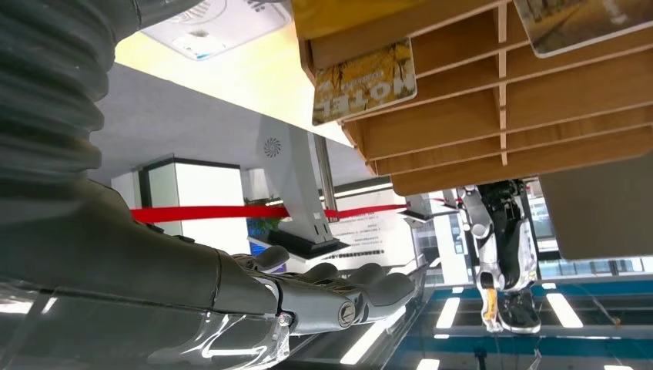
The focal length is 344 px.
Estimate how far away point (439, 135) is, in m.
0.256
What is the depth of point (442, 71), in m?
0.216
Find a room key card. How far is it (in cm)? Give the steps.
Pixel: (363, 81)
Edge pixels: (314, 98), (413, 67)
Size in pixels = sqrt((413 - 314)^2 + (98 - 67)^2) = 104 px
Physical size ≈ 5.5 cm
Distance from the camera = focal length * physical size / size in pixels = 344 * 5.5 / 104 = 18.2 cm
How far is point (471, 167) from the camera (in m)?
0.298
